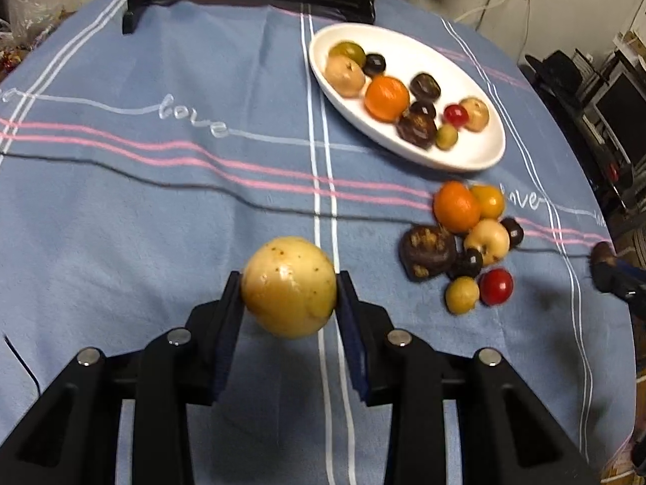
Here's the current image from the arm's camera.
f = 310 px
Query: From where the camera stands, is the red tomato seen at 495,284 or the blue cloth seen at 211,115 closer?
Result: the red tomato
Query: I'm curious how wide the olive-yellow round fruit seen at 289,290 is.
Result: roughly 3.6 centimeters
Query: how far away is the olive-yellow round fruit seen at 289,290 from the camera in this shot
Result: roughly 10.6 centimeters
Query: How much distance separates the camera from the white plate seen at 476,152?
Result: roughly 30.6 centimeters
